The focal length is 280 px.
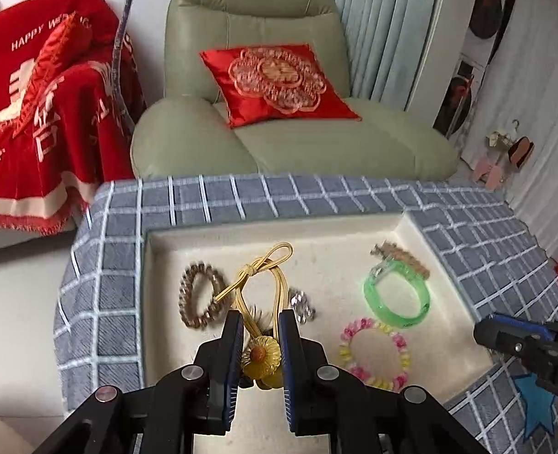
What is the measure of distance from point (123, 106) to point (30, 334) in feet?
2.531

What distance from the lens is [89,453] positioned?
0.035 meters

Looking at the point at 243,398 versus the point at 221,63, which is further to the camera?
the point at 221,63

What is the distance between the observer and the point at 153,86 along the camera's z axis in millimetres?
1222

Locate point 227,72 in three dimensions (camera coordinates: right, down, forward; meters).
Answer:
(-0.153, -0.485, 0.782)

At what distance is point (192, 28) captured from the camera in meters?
0.812

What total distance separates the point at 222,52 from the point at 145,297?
0.896 metres

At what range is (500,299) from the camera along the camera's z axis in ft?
0.955

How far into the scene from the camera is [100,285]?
214mm

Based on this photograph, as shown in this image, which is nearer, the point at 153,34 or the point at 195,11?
the point at 195,11

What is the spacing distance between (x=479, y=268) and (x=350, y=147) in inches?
18.19

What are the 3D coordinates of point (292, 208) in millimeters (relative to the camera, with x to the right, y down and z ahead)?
(16, -23, 346)

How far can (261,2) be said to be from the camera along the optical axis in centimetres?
86.1

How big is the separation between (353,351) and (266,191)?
0.221m

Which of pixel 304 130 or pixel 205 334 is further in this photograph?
pixel 304 130

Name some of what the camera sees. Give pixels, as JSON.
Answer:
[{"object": "yellow flower hair tie", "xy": [259, 357]}]

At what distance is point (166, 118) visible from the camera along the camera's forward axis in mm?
605

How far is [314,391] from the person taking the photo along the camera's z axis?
0.070 metres
